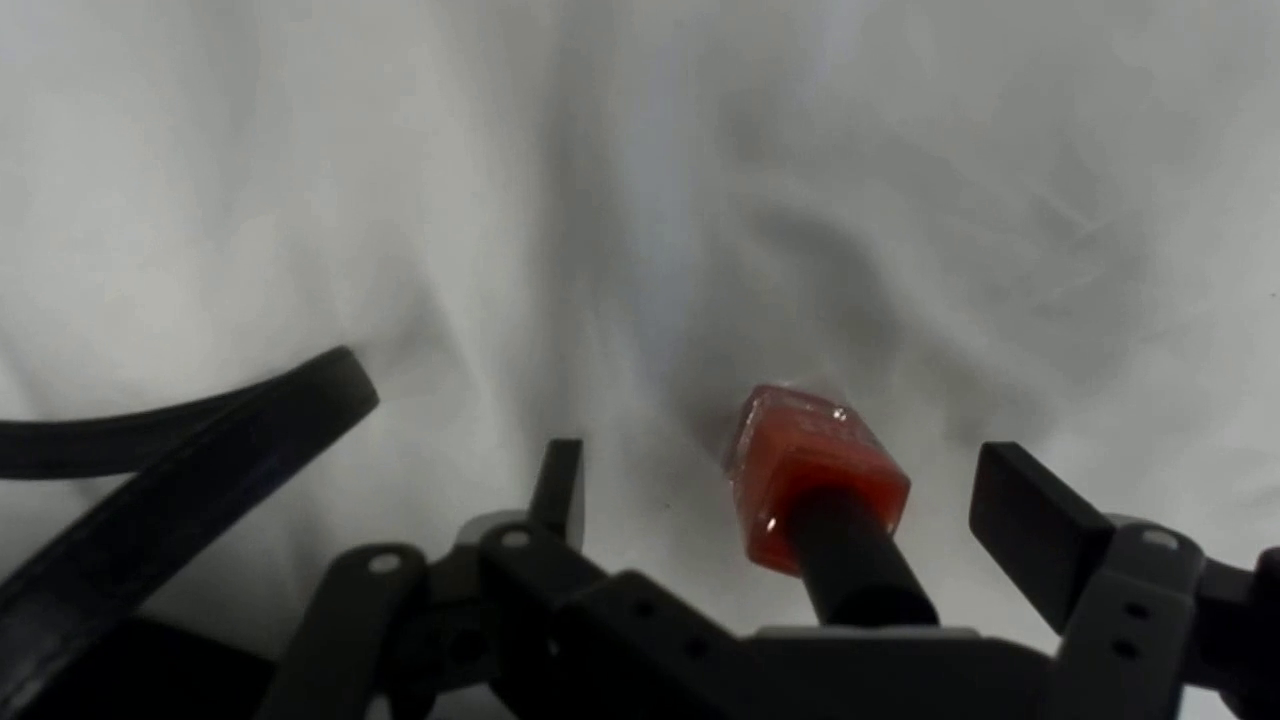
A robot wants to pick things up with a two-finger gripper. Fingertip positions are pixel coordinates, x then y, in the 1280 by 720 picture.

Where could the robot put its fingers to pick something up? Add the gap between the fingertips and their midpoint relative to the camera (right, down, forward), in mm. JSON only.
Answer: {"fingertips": [[736, 572], [937, 487]], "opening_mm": 42, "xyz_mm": [37, 32, 142]}

